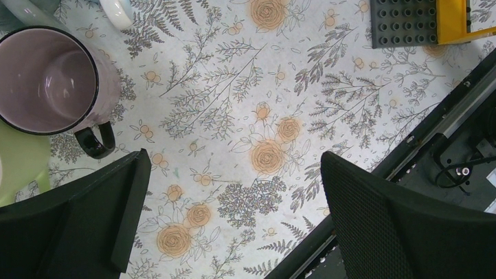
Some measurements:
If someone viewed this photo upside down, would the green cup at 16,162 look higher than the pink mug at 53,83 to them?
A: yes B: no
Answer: A
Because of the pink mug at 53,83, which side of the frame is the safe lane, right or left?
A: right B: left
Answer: A
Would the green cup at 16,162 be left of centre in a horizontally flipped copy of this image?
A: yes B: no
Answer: B
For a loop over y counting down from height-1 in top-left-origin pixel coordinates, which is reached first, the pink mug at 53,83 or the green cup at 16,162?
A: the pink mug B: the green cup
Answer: B
